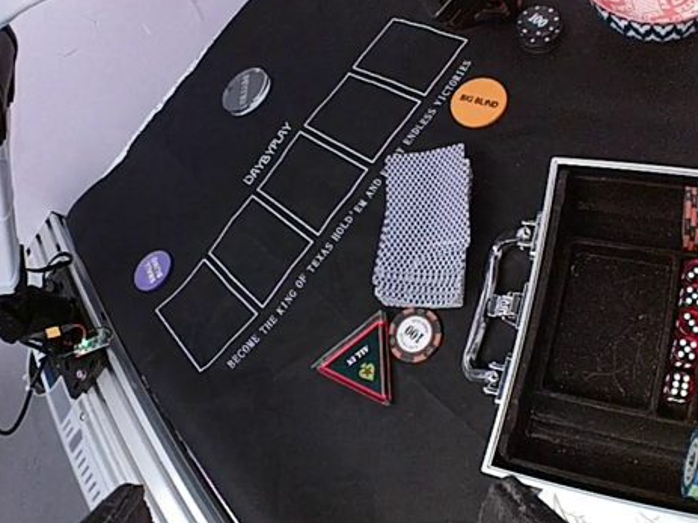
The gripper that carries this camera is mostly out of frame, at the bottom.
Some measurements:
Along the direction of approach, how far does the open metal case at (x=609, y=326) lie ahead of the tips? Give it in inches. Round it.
7 inches
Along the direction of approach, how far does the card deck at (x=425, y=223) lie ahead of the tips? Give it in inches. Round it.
10 inches
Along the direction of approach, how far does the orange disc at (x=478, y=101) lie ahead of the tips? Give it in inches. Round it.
14 inches
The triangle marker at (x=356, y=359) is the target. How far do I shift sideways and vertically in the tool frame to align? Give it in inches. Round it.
right by 1 inch, then down by 6 inches
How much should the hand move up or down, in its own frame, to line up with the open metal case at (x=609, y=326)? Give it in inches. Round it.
down by 3 inches
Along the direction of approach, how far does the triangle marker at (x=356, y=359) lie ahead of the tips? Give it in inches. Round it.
9 inches
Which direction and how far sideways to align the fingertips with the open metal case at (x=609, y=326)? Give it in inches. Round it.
right by 7 inches
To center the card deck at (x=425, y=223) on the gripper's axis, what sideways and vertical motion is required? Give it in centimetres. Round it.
right by 8 centimetres, down by 5 centimetres
